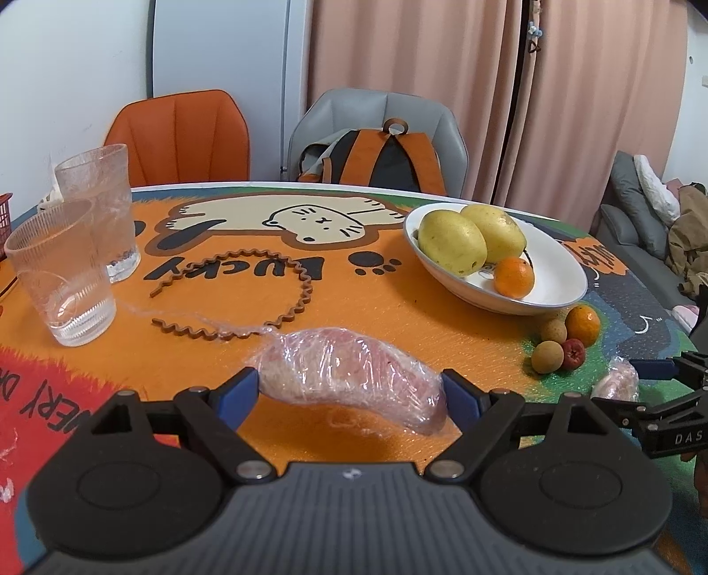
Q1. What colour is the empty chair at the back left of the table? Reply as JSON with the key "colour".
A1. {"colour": "orange"}

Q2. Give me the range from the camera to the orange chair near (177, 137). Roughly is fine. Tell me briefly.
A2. Estimated at 0.84 meters.

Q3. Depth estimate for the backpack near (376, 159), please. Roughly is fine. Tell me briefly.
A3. About 0.73 meters.

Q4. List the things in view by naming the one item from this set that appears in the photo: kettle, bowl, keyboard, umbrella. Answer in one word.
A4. Bowl

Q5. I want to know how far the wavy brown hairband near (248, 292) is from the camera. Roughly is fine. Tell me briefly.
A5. 0.28 meters or so.

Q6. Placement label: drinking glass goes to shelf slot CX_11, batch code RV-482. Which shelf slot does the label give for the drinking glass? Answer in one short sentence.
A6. The drinking glass goes to shelf slot CX_11.

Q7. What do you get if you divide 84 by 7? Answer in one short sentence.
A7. 84 divided by 7 is 12.

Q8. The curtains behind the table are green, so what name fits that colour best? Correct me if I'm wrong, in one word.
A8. Pink

